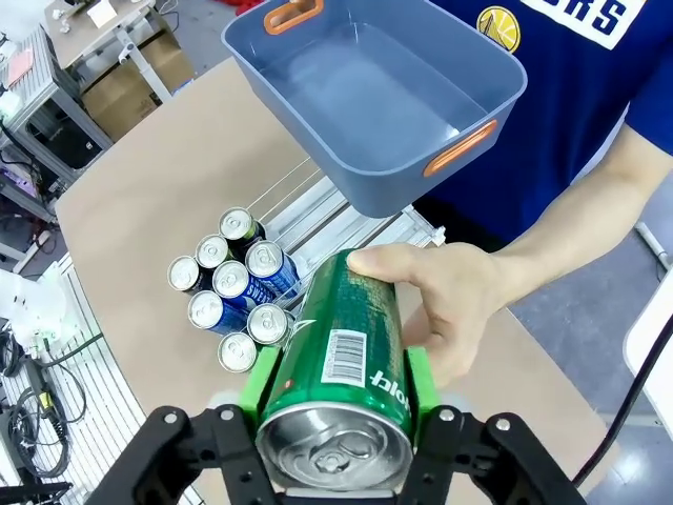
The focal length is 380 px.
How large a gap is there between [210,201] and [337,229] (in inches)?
10.09

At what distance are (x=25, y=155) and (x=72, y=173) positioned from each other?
1.277ft

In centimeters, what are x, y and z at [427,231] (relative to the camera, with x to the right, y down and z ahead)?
(15.5, -5.1, 62.4)

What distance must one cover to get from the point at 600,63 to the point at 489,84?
146 mm

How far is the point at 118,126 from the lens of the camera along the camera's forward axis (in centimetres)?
169.3

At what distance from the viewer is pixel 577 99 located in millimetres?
356

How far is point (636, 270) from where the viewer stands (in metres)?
1.43

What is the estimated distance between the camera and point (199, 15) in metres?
2.22

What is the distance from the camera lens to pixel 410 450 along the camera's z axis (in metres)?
0.10

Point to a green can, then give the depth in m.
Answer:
(343, 363), 0.114 m

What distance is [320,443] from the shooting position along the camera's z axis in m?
0.10

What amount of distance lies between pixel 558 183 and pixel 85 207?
3.086ft

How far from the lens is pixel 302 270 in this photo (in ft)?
2.06

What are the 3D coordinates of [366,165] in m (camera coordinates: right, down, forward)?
(0.031, -0.099, 0.376)

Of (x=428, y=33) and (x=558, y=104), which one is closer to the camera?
(x=428, y=33)

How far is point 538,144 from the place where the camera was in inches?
17.52

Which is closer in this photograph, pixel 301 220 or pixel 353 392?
pixel 353 392

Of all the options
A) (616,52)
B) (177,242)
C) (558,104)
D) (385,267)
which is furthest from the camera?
(177,242)
